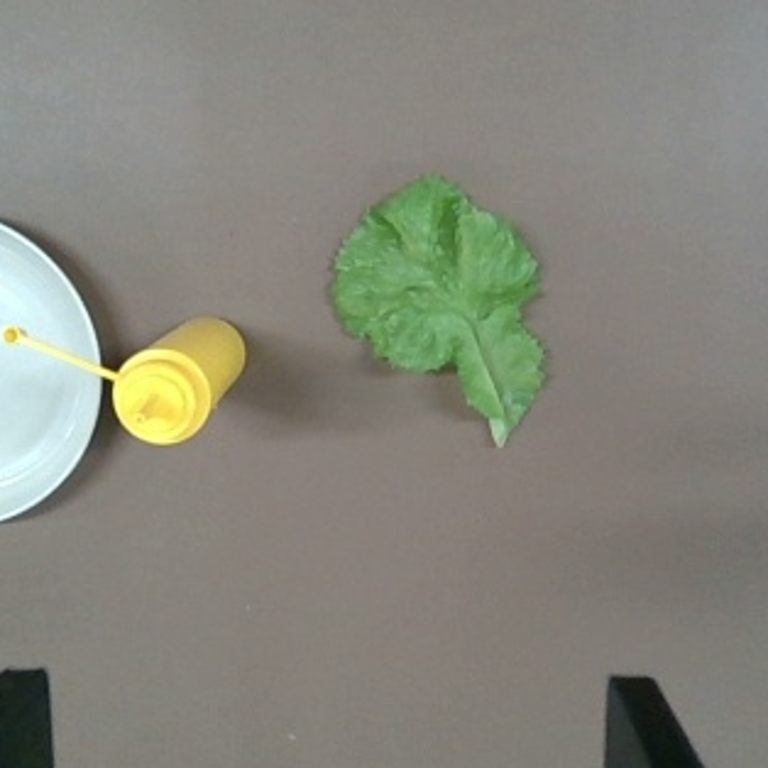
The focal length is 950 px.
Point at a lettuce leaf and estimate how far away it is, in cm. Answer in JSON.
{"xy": [434, 275], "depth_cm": 57.4}
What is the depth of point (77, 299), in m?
0.571
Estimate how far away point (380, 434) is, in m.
0.603
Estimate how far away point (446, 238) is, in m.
0.571
